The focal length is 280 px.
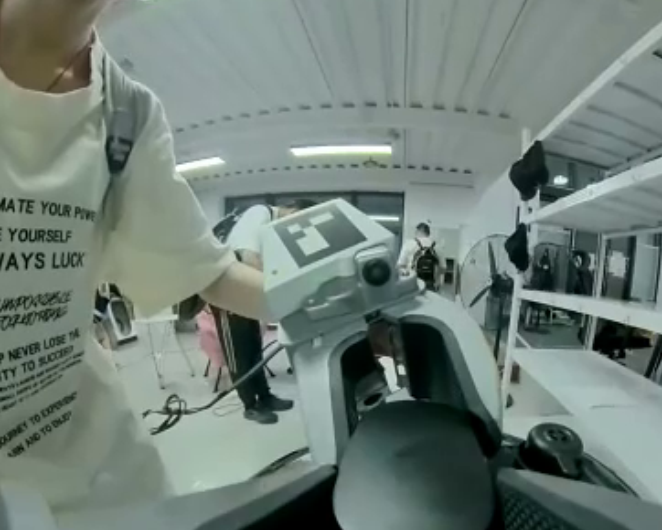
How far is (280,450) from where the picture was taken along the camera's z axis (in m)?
1.542

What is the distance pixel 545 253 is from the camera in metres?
3.892

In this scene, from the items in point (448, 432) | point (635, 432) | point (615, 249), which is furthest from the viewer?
point (615, 249)

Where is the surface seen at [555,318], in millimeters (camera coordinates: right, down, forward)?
(3873, 771, 3747)

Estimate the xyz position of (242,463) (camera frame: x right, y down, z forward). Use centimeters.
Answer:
(-61.8, 114.6, 145.4)

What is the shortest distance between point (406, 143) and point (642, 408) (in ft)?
13.119

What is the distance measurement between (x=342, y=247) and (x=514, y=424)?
1.846 meters

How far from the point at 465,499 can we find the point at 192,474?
194.1cm

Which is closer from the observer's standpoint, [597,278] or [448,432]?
[448,432]

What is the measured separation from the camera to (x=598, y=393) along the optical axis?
0.656 meters

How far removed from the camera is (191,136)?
3.744 meters

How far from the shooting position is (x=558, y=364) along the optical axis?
1011 millimetres

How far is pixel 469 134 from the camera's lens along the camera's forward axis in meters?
3.254

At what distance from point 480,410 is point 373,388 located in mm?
102

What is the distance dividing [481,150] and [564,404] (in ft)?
12.707

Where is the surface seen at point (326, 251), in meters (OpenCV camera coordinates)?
(-0.003, -0.009, 0.191)

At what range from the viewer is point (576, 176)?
13.143ft

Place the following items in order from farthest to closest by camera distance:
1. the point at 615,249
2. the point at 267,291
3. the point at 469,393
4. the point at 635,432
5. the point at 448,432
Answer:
the point at 615,249 → the point at 635,432 → the point at 267,291 → the point at 469,393 → the point at 448,432

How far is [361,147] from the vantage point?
332.6 centimetres

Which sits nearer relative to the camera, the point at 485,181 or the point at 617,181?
the point at 617,181

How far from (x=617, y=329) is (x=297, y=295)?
2.480 meters

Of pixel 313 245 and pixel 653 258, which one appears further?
pixel 653 258

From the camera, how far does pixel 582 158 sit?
1197 mm
